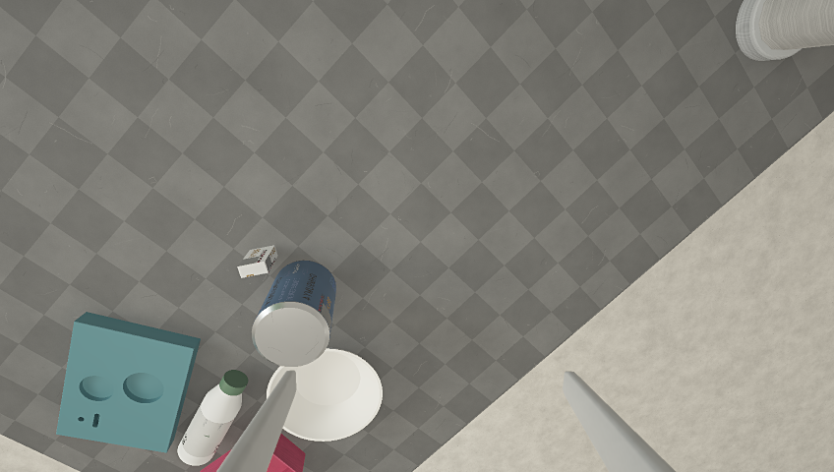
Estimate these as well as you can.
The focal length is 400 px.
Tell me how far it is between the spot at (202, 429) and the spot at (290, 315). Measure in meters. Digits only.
0.240

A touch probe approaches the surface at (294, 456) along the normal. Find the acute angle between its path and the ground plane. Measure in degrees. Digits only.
0

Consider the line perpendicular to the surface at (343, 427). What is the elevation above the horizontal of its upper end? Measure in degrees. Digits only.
33

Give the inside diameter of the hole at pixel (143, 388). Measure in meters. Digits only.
0.045

